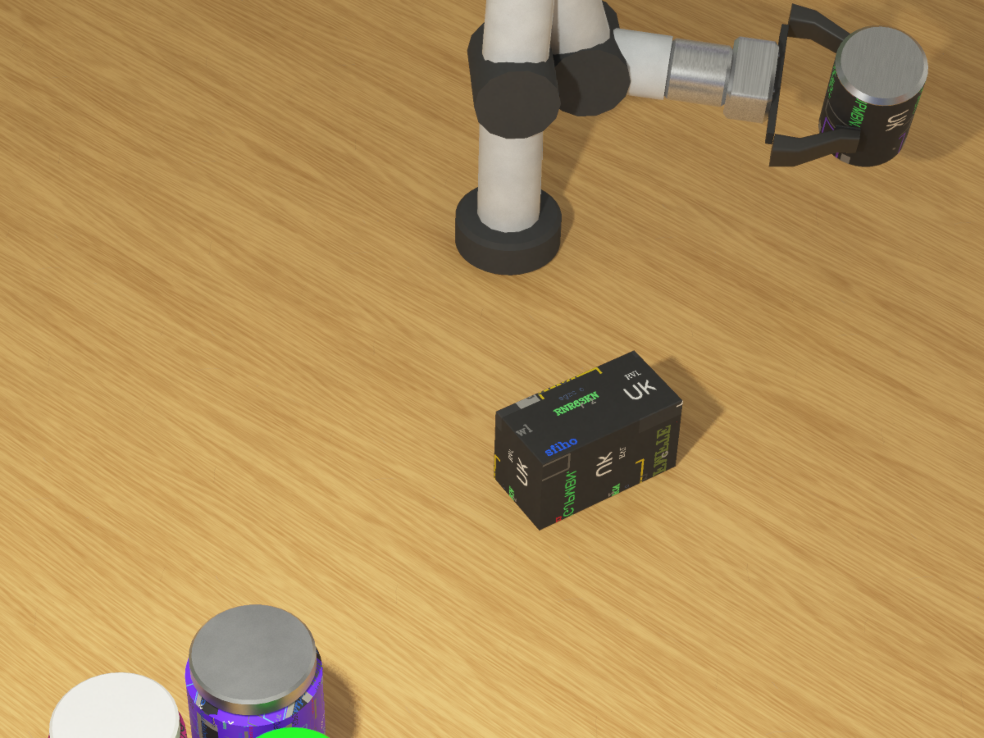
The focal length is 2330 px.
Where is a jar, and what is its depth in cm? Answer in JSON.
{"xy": [253, 675], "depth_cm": 147.8}
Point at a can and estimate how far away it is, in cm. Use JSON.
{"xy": [875, 92], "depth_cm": 183.8}
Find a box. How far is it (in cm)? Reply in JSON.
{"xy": [586, 439], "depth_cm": 171.6}
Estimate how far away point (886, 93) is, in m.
1.838
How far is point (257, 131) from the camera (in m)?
2.080
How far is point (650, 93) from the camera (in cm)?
190.0
